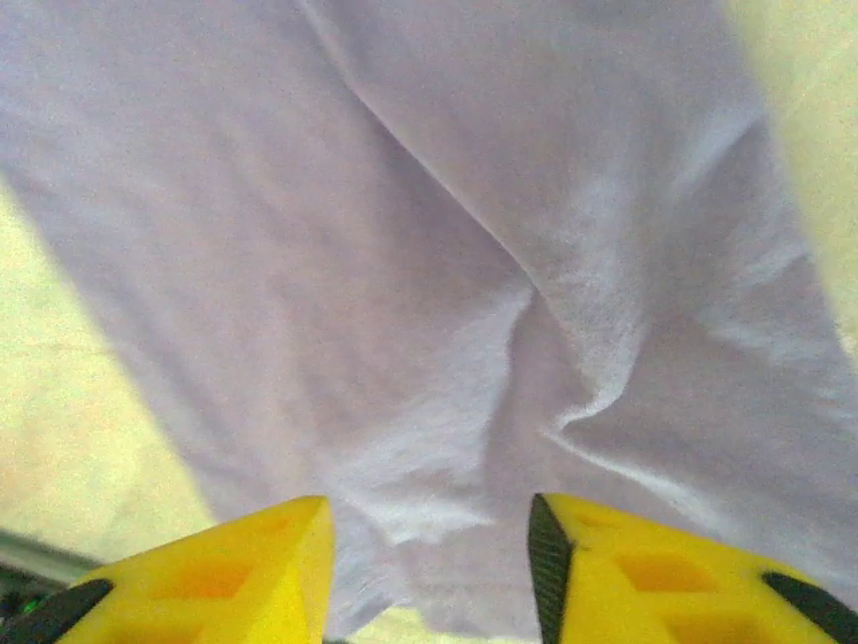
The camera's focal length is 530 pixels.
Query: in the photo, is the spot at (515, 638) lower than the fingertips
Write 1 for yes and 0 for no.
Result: 1
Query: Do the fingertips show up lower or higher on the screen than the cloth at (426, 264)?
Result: lower
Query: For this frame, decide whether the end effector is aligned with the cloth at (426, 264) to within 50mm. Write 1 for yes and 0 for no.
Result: 1
